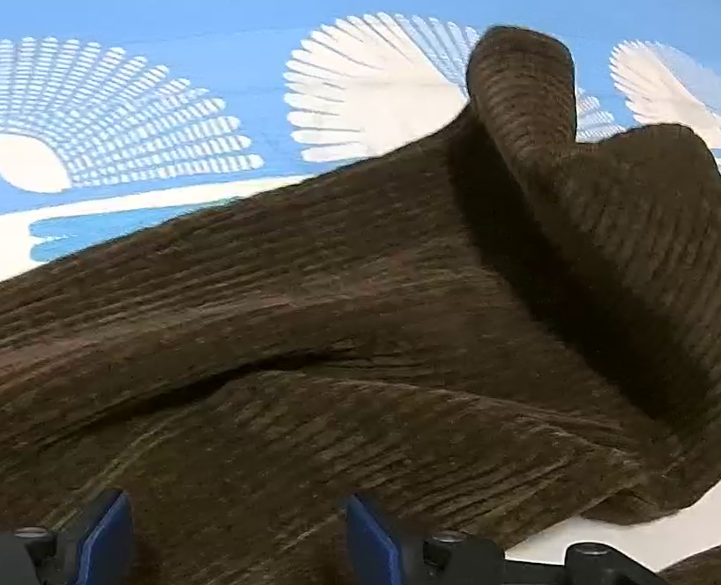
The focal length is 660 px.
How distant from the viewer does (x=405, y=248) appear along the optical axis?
0.314 meters

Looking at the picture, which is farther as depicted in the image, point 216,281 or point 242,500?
point 216,281

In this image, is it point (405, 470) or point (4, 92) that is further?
point (4, 92)

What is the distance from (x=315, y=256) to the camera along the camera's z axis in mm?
298

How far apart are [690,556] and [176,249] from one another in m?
0.289

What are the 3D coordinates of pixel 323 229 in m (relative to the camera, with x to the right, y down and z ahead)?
(-0.017, -0.030, 0.308)

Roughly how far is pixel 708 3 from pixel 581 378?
74.2 centimetres

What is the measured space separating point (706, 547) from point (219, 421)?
0.254 metres

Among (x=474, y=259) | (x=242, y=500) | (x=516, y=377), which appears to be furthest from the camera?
(x=474, y=259)

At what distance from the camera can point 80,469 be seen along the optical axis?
0.206 metres

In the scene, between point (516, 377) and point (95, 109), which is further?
point (95, 109)

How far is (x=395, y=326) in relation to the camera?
0.897 ft

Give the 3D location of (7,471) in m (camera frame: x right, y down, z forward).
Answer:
(-0.123, 0.063, 0.201)

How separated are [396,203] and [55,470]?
20.3 centimetres

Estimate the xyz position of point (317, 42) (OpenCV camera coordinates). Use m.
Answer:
(-0.024, -0.172, 0.427)

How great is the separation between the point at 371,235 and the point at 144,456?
152 millimetres

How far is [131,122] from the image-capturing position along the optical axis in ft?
1.112

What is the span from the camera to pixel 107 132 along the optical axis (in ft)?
1.082

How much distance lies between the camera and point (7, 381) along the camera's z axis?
0.697 feet

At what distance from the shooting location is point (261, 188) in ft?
1.100

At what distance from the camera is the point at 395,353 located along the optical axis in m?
0.269

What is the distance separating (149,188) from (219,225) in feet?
0.167

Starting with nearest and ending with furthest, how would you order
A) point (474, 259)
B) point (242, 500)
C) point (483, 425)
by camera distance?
1. point (242, 500)
2. point (483, 425)
3. point (474, 259)
